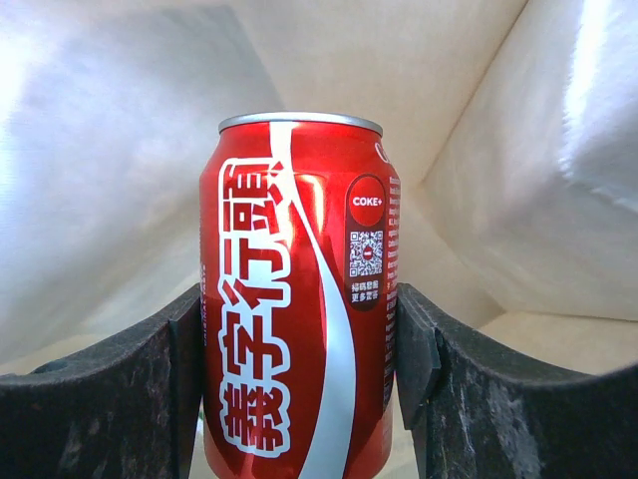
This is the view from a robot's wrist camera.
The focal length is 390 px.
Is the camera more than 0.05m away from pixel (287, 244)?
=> yep
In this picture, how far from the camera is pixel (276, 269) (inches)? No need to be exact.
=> 4in
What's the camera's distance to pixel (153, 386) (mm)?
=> 86mm
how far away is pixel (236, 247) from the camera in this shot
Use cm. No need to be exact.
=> 10cm
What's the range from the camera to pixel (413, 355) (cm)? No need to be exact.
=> 11cm
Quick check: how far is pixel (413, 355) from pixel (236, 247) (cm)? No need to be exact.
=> 6cm
